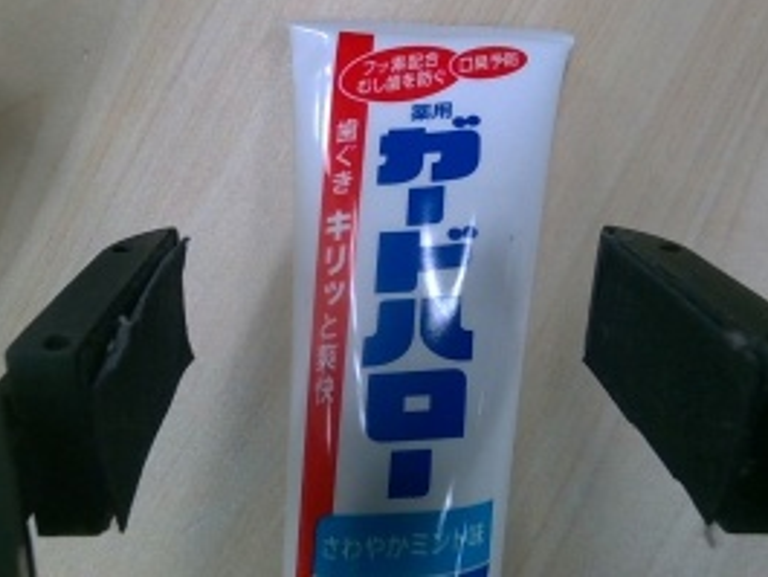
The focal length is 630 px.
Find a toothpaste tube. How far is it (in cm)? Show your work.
Pixel: (427, 100)
Edges: (296, 299), (528, 302)
Apparent size = sqrt((528 - 296)**2 + (302 - 299)**2) = 232 px
Actual size ~ 4.6 cm
Depth = focal length * actual size / apparent size = 630 * 4.6 / 232 = 12.5 cm
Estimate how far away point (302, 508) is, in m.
0.116
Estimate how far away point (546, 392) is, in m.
0.143
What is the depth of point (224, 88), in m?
0.149
